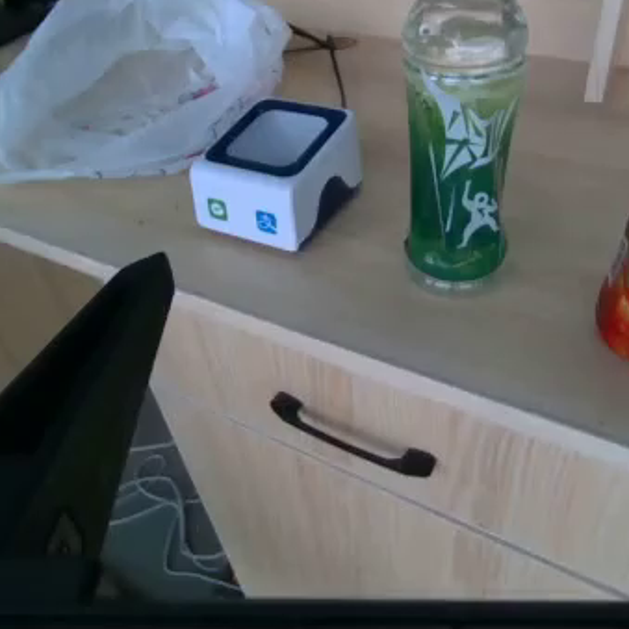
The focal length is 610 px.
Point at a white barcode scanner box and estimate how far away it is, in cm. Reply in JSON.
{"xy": [279, 173], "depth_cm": 42.7}
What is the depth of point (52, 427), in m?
0.08
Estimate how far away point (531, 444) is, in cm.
35.2
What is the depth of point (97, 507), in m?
0.09
